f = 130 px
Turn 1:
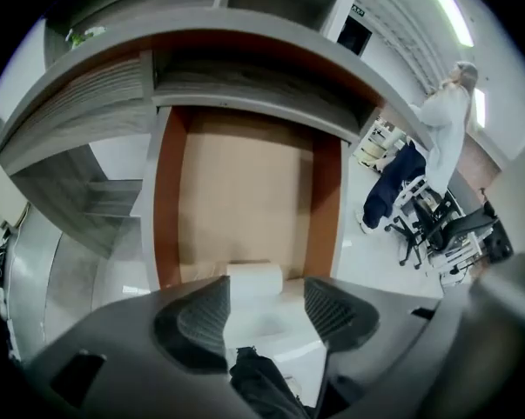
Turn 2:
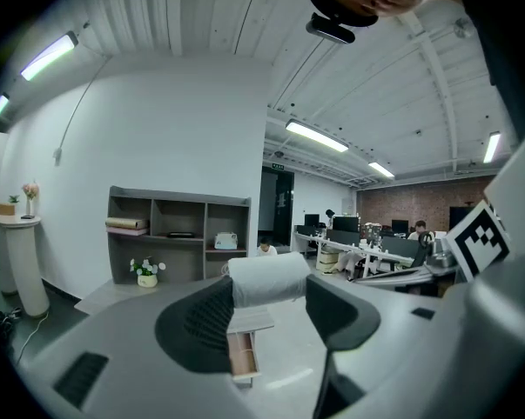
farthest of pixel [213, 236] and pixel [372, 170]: pixel [372, 170]
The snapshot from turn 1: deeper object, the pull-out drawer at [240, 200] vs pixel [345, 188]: pull-out drawer at [240, 200]
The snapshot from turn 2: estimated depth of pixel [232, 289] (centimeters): 8.2
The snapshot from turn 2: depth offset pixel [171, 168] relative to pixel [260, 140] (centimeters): -20.9
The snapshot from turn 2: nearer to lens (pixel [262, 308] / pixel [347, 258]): pixel [262, 308]
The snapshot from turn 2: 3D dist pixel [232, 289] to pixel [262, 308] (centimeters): 68.2
